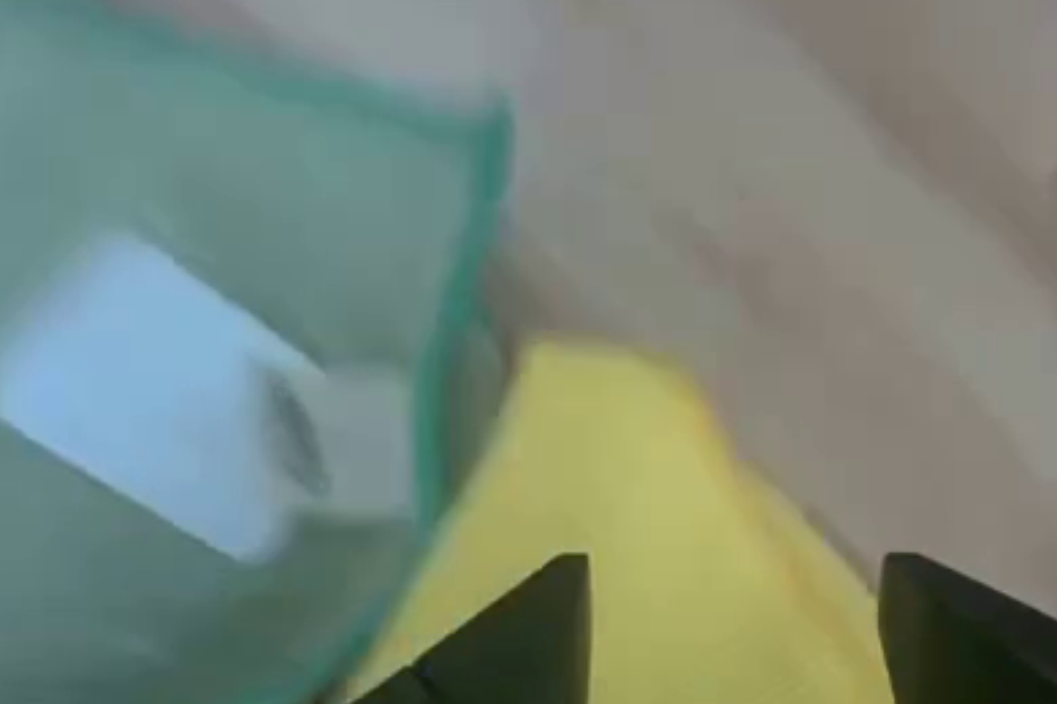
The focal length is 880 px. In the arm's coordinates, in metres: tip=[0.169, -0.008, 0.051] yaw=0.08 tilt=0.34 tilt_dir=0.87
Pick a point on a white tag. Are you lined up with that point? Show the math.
White tag: pixel (163, 393)
Going straight down, the gripper lands at: (625, 482)
Error right in the image: about -0.081 m
Error up in the image: about 0.021 m
Image right, in the arm's axes = (cos(yaw), sin(yaw)) = (cos(0.08), sin(0.08)) = (0.997, 0.080)
Image up, in the arm's axes = (-sin(yaw), cos(yaw)) = (-0.080, 0.997)
Move = error right * image right + error up * image up = -0.081 * (0.997, 0.080) + 0.021 * (-0.080, 0.997) = (-0.082, 0.014) m
New position = tip + move = (0.169, -0.008) + (-0.082, 0.014) = (0.087, 0.006) m
Length of the move = sqrt((-0.082)^2 + 0.014^2) = 0.083 m
Lined up (within 0.02 m)? 0.083 >= 0.02, so no
